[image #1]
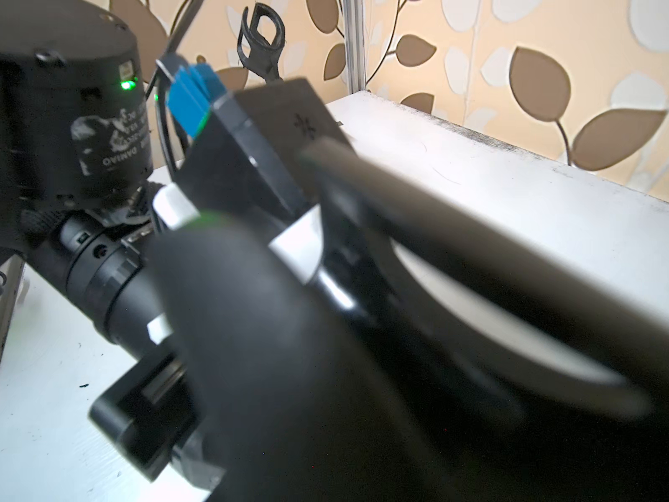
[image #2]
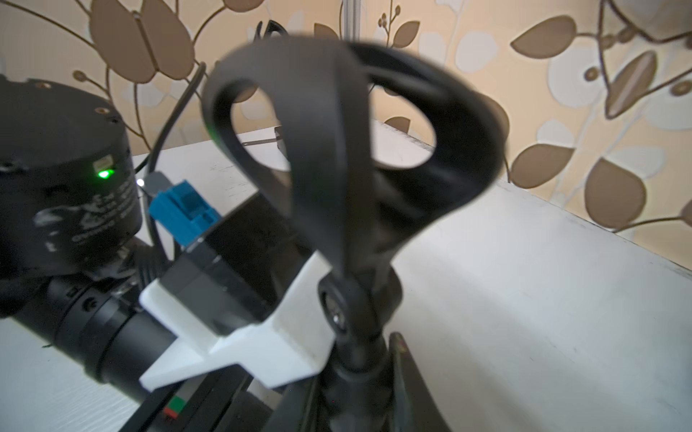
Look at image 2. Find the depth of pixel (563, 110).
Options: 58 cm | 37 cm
37 cm
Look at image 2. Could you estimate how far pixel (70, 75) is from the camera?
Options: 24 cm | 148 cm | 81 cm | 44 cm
44 cm
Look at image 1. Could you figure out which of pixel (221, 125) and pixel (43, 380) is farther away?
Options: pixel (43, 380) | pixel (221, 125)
pixel (43, 380)
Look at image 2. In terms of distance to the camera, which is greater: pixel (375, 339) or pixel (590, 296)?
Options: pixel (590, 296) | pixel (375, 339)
pixel (590, 296)
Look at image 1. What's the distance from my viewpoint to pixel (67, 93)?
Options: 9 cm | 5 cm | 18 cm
9 cm
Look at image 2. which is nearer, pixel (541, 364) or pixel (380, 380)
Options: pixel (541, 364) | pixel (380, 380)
pixel (380, 380)
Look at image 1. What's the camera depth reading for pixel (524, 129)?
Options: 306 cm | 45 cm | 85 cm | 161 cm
45 cm
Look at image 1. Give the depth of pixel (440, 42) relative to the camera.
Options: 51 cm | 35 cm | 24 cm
51 cm
